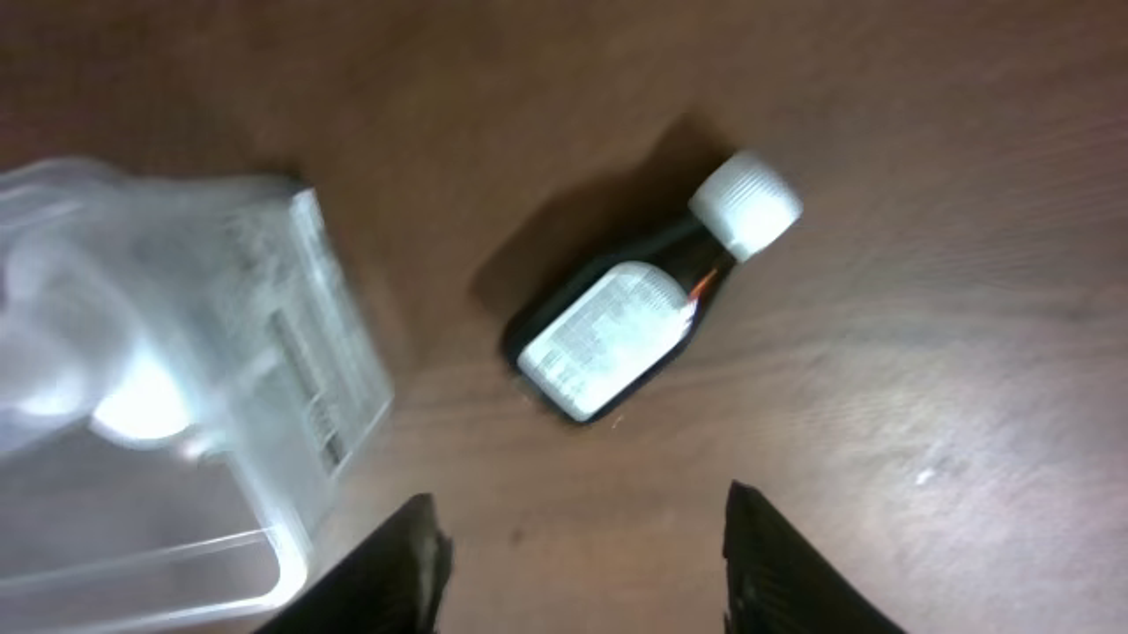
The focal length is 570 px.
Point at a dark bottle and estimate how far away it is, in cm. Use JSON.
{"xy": [601, 335], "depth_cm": 19.9}
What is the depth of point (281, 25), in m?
0.211
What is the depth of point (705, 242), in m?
0.194
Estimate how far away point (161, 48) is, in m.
0.218
